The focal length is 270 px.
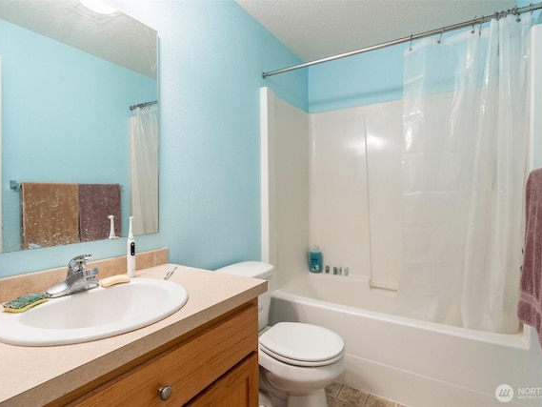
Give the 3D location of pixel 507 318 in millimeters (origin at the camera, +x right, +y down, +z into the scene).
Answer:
(1232, 600, 1384)

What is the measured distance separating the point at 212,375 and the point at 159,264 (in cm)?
61

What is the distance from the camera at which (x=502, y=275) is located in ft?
4.59

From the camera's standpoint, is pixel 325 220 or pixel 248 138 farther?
pixel 325 220

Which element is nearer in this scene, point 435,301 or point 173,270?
point 173,270

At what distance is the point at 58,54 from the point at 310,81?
2.09 m

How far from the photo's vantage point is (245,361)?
2.84ft

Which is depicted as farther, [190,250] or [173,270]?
[190,250]

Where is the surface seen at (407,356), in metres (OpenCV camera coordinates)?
(0.73, 0.82, 1.44)

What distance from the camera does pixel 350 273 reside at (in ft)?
7.87

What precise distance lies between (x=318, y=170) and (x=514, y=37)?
1533 mm

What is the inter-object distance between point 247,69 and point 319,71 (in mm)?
1013

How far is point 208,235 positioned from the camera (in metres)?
1.50

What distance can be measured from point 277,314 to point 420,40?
2.03 meters

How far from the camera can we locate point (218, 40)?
5.16 feet

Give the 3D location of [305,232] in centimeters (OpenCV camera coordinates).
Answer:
(32, 27, 254)

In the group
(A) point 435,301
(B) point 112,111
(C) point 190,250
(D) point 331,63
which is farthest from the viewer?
(D) point 331,63

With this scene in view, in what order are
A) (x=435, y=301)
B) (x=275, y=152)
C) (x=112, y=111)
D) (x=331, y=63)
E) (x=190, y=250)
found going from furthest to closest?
(x=331, y=63)
(x=275, y=152)
(x=435, y=301)
(x=190, y=250)
(x=112, y=111)

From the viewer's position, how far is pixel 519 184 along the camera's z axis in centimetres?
138

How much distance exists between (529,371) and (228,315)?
1439 mm

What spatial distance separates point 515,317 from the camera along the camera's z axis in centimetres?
137

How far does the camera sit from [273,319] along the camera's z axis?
1.83 meters

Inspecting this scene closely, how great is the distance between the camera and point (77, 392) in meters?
0.49
